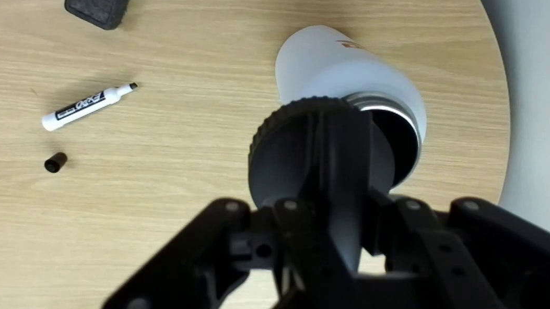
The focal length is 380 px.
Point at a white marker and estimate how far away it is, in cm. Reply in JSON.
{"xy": [85, 108], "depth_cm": 43.2}
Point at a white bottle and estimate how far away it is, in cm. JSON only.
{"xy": [347, 70], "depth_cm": 22.7}
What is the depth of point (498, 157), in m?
0.476
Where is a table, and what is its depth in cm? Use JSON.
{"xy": [154, 191], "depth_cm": 49.4}
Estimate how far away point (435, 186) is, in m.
0.492
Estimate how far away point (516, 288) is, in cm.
10.3
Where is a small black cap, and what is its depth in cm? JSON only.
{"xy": [56, 162], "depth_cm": 45.2}
